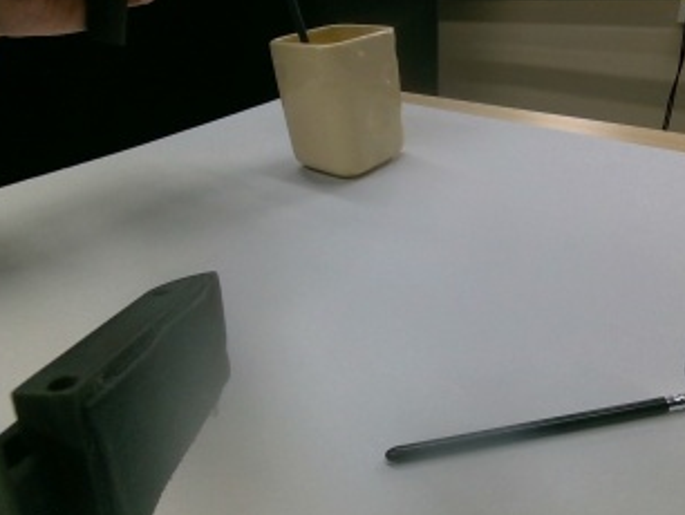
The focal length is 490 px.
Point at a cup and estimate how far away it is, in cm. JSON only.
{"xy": [336, 72], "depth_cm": 36.6}
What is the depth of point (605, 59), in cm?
142.5
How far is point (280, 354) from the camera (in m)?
0.246
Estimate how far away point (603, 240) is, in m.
0.307
